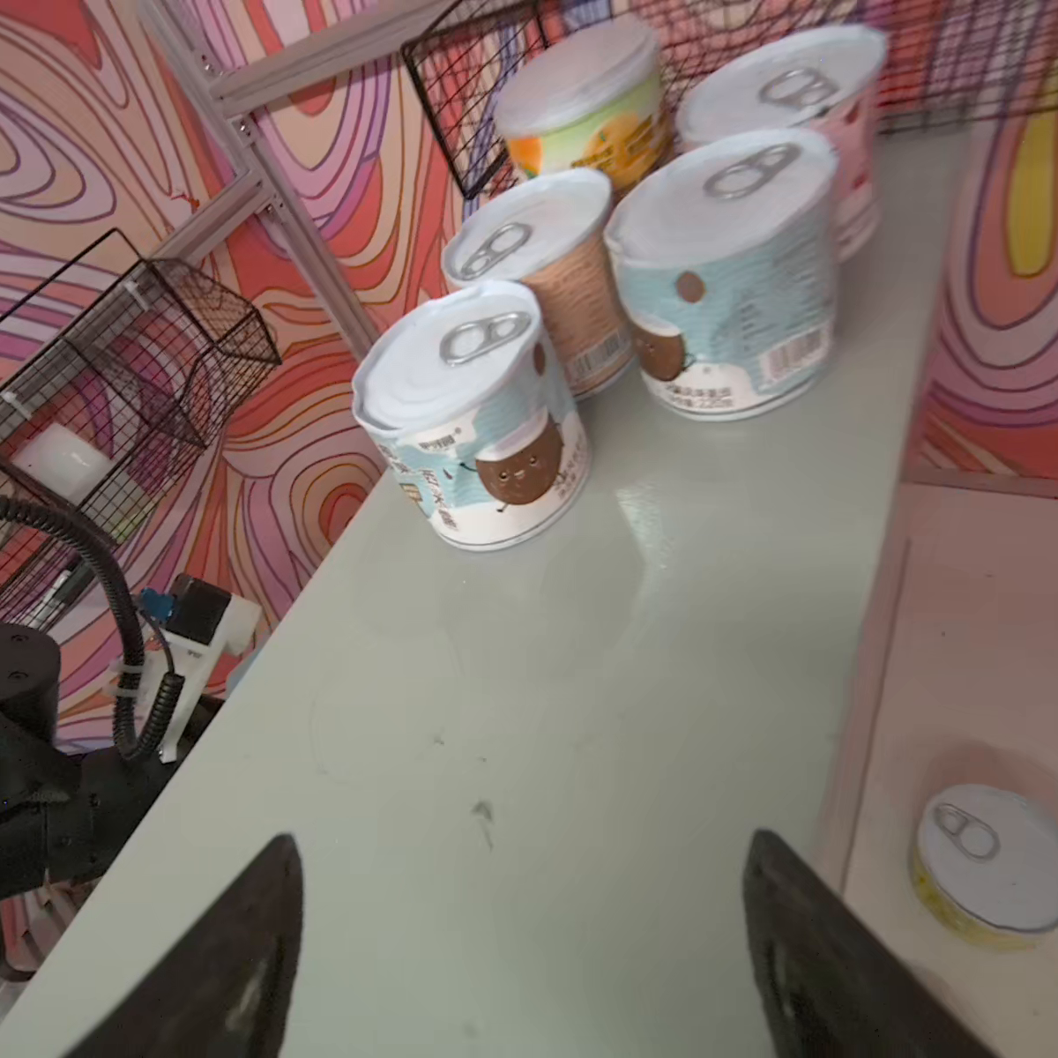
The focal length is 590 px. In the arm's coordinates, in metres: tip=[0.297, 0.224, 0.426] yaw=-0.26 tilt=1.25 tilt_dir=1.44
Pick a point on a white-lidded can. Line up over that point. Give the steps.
White-lidded can: at (461, 394)
Where the gripper would land: (610, 948)
Error right in the image: about -0.017 m
Error up in the image: about 0.135 m
Image right, in the arm's axes = (cos(yaw), sin(yaw)) = (cos(-0.26), sin(-0.26)) = (0.966, -0.257)
Image up, in the arm's axes = (-sin(yaw), cos(yaw)) = (0.257, 0.966)
Move = error right * image right + error up * image up = -0.017 * (0.966, -0.257) + 0.135 * (0.257, 0.966) = (0.018, 0.135) m
New position = tip + move = (0.297, 0.224) + (0.018, 0.135) = (0.315, 0.359) m
Length of the move = sqrt(0.018^2 + 0.135^2) = 0.136 m
Lined up already (within 0.02 m)? 0.136 >= 0.02, so no
